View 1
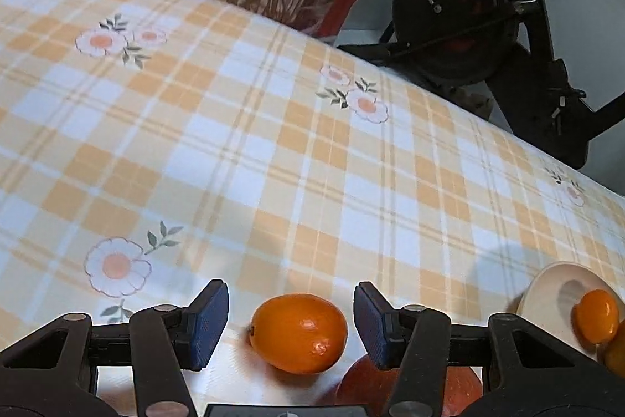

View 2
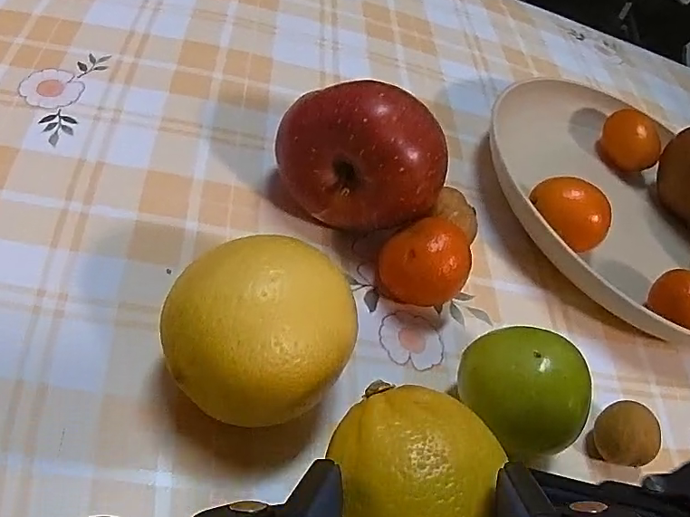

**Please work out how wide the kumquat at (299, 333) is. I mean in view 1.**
4.0 cm

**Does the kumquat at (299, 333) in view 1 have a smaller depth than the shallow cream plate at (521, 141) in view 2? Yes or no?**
yes

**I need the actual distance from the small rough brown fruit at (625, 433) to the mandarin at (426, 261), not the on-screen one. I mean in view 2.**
10.0 cm

